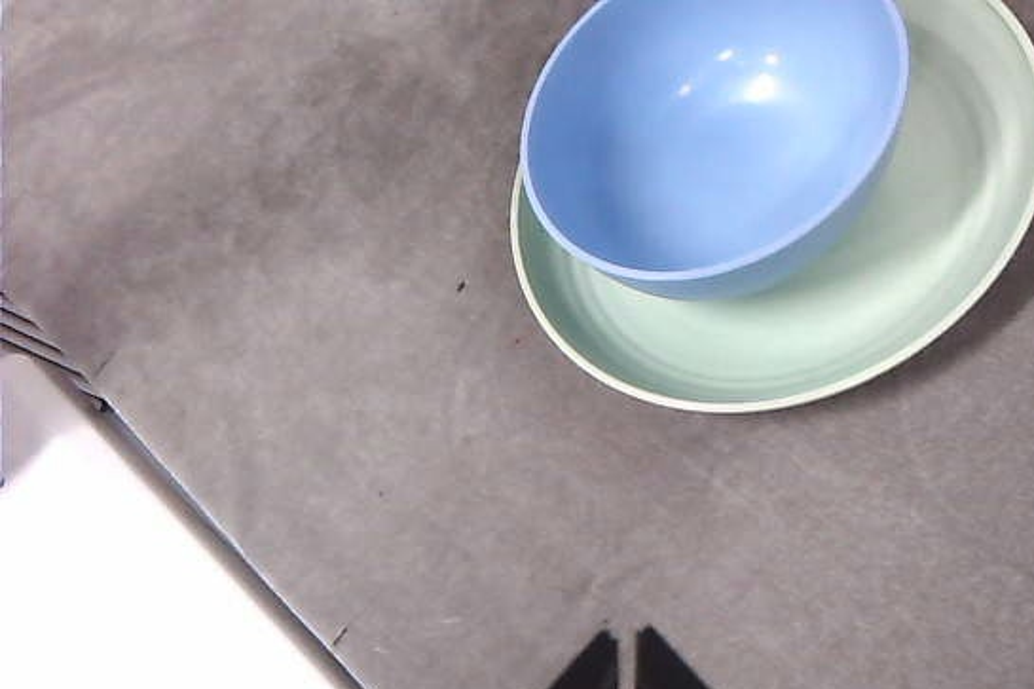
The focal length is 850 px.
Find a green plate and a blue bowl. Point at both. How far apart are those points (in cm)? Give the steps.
Green plate: pixel (951, 209), depth: about 30.6 cm
Blue bowl: pixel (706, 137), depth: about 35.4 cm
Difference in the image plane: about 9.3 cm
Depth difference = 35.4 - 30.6 = 4.8 cm
Distance = sqrt(difference in the image plane^2 + depth difference^2) = sqrt(9.3^2 + 4.8^2) = 10.5 cm
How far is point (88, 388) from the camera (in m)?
0.453
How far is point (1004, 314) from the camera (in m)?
0.295
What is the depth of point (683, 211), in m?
0.347
